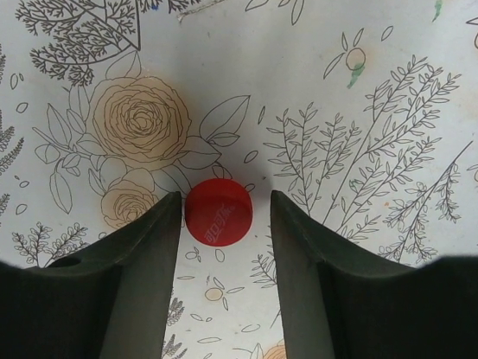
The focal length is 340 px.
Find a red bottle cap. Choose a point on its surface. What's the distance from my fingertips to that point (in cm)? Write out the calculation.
Where the fingertips would meet: pixel (225, 199), depth ≈ 14.9 cm
Red bottle cap: pixel (219, 209), depth ≈ 14.2 cm
Ahead = object depth - fingertip depth = 14.2 - 14.9 = -0.7 cm
Right of the fingertips ≈ -0.2 cm
Down from the fingertips ≈ 0.4 cm
Total distance = √(ahead² + right² + down²) = √((-0.7)² + (-0.2)² + 0.4²) = 0.8 cm
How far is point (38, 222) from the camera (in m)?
0.153
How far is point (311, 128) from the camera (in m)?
0.143
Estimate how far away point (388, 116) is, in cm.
14.3
